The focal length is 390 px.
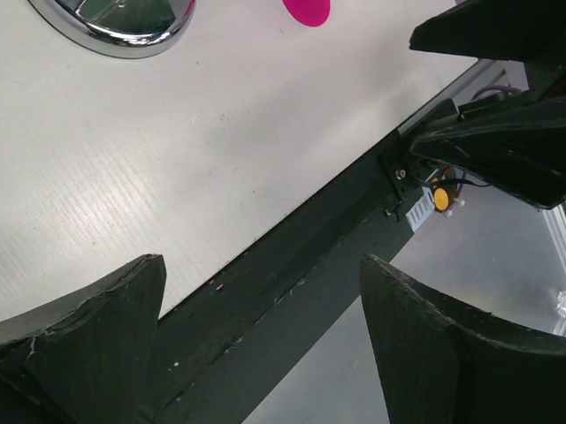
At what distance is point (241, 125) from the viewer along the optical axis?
1.254 ft

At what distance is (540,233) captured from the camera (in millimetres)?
736

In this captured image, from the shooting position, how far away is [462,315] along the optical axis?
3.42 inches

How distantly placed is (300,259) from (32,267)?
0.245 m

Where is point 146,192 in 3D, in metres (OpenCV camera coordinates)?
(-0.116, -0.017, 0.321)

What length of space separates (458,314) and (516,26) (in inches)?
9.39

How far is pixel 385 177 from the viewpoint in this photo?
0.497 meters

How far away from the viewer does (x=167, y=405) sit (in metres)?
0.315

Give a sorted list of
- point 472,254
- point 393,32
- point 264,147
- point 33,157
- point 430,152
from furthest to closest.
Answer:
point 472,254
point 393,32
point 264,147
point 33,157
point 430,152

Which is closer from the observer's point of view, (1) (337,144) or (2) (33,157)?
(2) (33,157)

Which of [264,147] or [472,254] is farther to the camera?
[472,254]

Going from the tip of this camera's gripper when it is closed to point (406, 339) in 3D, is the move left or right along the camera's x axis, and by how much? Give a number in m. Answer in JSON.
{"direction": "right", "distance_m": 0.041}

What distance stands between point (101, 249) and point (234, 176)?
0.139 m

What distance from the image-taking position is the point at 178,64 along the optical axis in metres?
0.348

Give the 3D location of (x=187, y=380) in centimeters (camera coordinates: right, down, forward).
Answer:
(-8.4, 14.6, 32.6)

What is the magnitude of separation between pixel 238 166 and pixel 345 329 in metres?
0.221

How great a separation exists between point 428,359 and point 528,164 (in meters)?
0.166

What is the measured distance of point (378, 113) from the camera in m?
0.502

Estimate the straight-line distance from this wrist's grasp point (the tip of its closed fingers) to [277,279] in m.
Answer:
0.246

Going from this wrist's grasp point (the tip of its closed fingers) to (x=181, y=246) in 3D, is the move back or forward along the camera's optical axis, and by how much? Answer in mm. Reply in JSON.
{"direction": "forward", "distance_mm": 186}

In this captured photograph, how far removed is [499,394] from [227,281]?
12.27 inches

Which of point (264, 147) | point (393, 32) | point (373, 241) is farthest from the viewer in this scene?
point (393, 32)

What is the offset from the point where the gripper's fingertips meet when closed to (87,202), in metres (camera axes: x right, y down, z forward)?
(-0.145, -0.027, 0.145)

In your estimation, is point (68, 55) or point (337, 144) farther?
point (337, 144)

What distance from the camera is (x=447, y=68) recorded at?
606 millimetres

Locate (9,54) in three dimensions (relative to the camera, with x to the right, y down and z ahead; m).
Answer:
(-0.202, -0.116, 0.271)

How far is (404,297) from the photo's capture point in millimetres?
102
